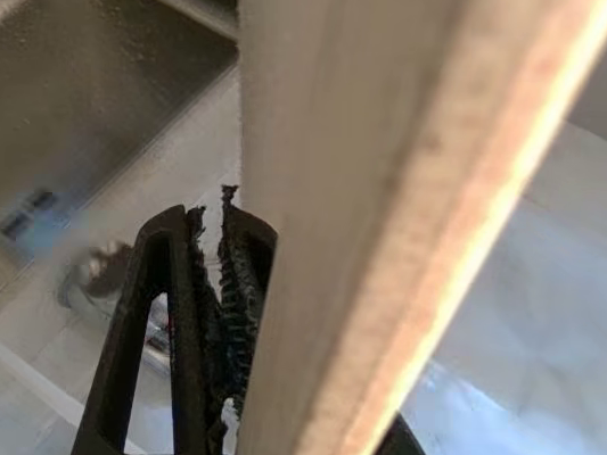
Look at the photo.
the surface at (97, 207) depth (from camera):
21.4 inches
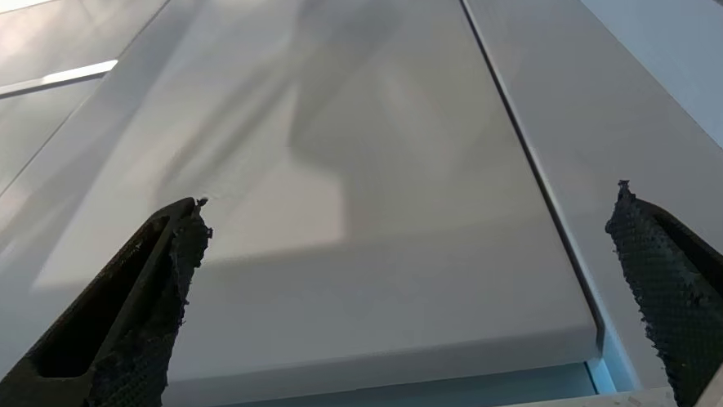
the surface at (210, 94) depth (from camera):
15.8 inches
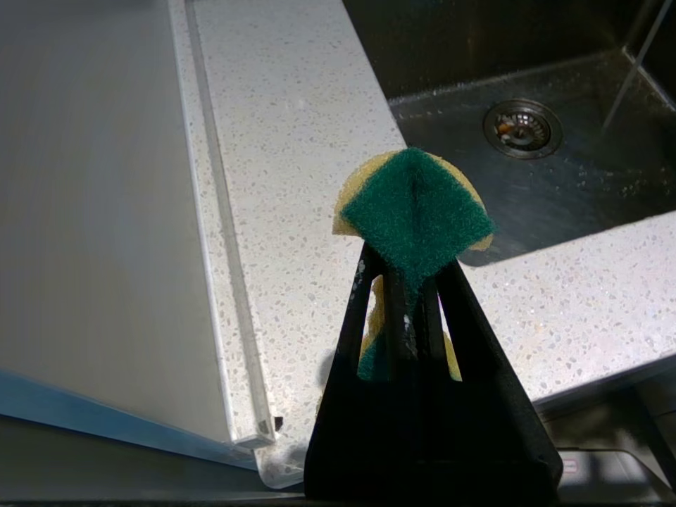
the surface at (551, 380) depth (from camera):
11.4 inches
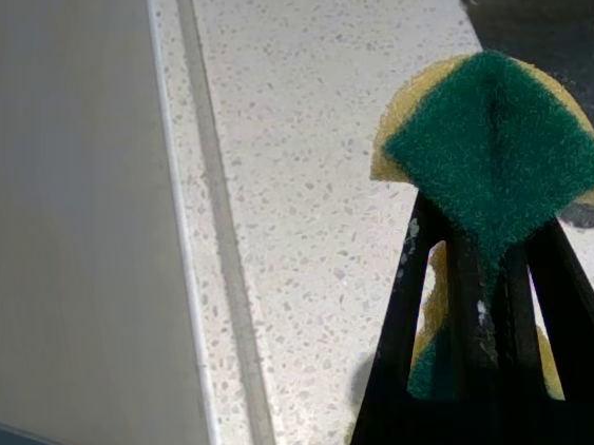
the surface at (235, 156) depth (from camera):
14.6 inches
